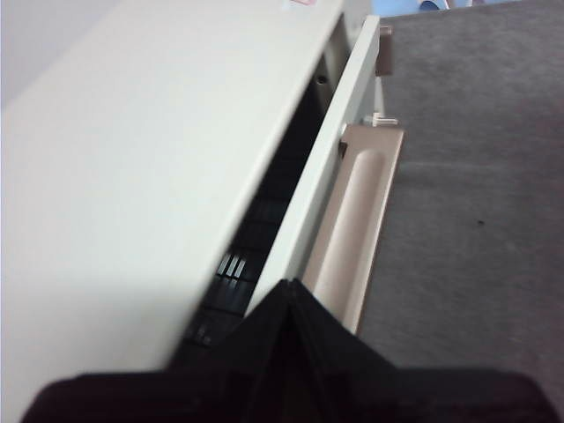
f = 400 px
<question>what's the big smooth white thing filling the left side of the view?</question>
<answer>It's a large flat white panel, with a dark gap running along its right edge.</answer>
<question>Along the viewing direction, how far away is the surface at <192, 143>?</question>
<answer>About 7.2 inches</answer>
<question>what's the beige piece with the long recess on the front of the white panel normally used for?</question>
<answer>It looks like a handle, normally used for pulling something open.</answer>
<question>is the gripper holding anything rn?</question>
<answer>Nothing visible in its grip.</answer>
